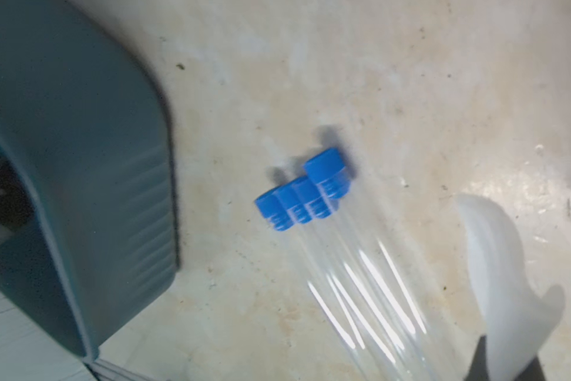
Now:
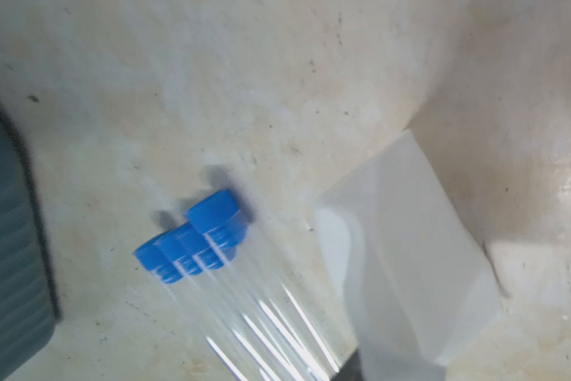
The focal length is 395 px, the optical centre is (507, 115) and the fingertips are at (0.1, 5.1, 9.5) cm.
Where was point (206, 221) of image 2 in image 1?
[319, 173]
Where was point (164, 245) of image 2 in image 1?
[281, 194]
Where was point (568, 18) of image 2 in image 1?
out of view
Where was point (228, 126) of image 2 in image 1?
[341, 89]
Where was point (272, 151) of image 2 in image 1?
[378, 112]
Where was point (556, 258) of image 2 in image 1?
out of view
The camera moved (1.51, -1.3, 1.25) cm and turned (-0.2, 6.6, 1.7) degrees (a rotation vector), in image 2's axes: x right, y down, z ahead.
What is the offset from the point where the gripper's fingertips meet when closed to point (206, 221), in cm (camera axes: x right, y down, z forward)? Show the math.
Same point in image 1: (319, 173)
Lens distortion: small
With the camera's turn undone = (319, 173) rotated by (0.2, -6.6, -1.7) degrees = (262, 182)
Disparity in x = 262 - 206 = 56 px
Pixels from centre = 262 - 507 = -245 px
Depth = (focal length * move right - pixels from centre * move ahead) / disparity = (395 * 1.51 - (-245) * 1.25) / 56 = (596.45 - (-306.25)) / 56 = 902.7 / 56 = 16.1 cm
Right of the camera ~ -12.3 cm
Down from the camera ~ 4.0 cm
Offset = (right, down, depth) - fingertips = (-12.3, 4.0, 16.1) - (0.1, 5.1, 9.5) = (-12.4, -1.1, 6.6) cm
Would closing now pinch that exact spot? no
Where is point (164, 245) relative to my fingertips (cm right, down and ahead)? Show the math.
Same point in image 1: (281, 194)
Lens distortion: small
With the camera's turn undone = (281, 194) rotated by (0.2, -6.6, -1.7) degrees = (219, 207)
Disparity in x = 219 - 164 = 55 px
Pixels from centre = 219 - 507 = -288 px
Depth = (focal length * move right - pixels from centre * move ahead) / disparity = (395 * 1.51 - (-288) * 1.25) / 55 = (596.45 - (-360)) / 55 = 956.45 / 55 = 17.4 cm
Right of the camera ~ -15.1 cm
Down from the camera ~ 5.3 cm
Offset = (right, down, depth) - fingertips = (-15.1, 5.3, 17.4) - (0.1, 5.1, 9.5) = (-15.2, 0.2, 7.9) cm
Would closing now pinch that exact spot? no
